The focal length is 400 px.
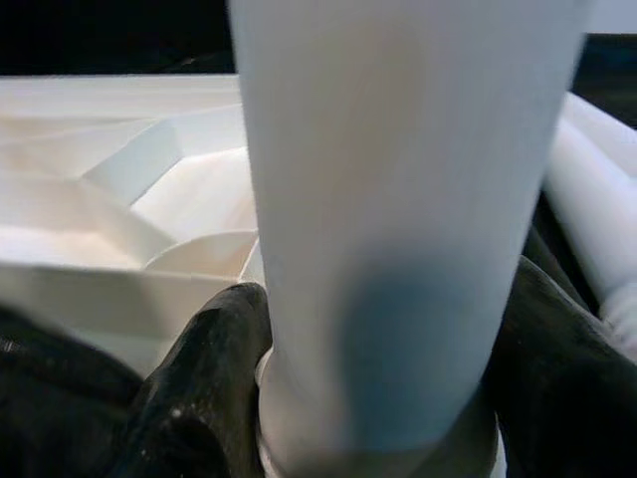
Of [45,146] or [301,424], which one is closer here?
[301,424]

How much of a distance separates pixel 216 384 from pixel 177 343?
0.014 metres

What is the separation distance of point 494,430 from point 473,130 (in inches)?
1.94

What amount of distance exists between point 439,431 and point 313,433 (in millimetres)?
19

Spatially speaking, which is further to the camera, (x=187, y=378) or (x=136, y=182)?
(x=136, y=182)

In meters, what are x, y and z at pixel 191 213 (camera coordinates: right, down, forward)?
(-0.077, -0.013, 0.235)

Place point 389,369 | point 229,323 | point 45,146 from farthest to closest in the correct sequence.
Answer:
point 45,146 → point 229,323 → point 389,369

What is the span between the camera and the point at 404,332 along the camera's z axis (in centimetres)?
5.1

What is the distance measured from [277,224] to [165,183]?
0.770 ft

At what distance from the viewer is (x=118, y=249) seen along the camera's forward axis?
200mm

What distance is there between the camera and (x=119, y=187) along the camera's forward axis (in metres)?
0.234

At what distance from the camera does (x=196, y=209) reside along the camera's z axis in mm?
240

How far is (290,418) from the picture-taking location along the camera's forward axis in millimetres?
62

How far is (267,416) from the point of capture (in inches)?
2.60

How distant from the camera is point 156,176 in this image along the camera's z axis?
26.7 cm

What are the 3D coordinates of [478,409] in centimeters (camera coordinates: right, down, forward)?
(2.5, 2.8, 6.4)

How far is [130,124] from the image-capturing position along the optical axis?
291mm

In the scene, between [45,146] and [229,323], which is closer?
[229,323]

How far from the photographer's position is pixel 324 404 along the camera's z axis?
57 millimetres

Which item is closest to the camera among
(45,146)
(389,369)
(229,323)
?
(389,369)

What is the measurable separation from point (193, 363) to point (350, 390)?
0.082ft

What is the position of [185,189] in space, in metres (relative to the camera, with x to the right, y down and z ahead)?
(-0.088, -0.030, 0.259)
